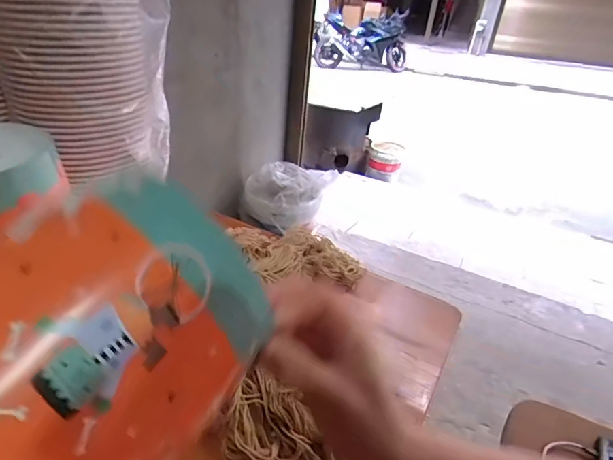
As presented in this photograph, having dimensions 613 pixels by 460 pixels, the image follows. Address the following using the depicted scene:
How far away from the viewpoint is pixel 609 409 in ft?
4.235

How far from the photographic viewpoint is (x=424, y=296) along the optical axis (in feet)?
1.938

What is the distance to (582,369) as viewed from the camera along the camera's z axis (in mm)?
1401

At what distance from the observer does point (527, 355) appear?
4.595 feet

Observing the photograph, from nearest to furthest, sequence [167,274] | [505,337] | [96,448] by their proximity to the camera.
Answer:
1. [96,448]
2. [167,274]
3. [505,337]

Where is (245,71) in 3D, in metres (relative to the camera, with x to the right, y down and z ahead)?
(-0.209, -0.533, 1.330)

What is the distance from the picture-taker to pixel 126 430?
0.457ft

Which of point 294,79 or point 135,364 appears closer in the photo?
point 135,364

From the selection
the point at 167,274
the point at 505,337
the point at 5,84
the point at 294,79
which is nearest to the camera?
the point at 167,274

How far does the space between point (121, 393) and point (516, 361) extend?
149.3cm

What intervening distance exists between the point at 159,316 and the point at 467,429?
1.273 meters

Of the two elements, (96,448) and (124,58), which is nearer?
(96,448)

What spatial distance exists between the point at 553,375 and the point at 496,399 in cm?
21.0

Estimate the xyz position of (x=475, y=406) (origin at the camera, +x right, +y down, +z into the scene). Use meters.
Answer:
(0.494, 0.521, 1.233)

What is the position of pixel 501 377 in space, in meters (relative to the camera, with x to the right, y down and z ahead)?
(0.617, 0.472, 1.346)

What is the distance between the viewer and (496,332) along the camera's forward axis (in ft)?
4.806

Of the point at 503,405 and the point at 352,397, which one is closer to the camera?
the point at 352,397

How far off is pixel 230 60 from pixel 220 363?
125.7 cm

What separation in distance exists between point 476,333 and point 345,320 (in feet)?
4.474

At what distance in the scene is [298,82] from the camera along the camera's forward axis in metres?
1.690

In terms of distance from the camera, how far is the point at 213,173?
151.9cm

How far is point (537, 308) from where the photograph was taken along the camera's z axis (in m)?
1.648

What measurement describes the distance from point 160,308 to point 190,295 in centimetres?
1.3
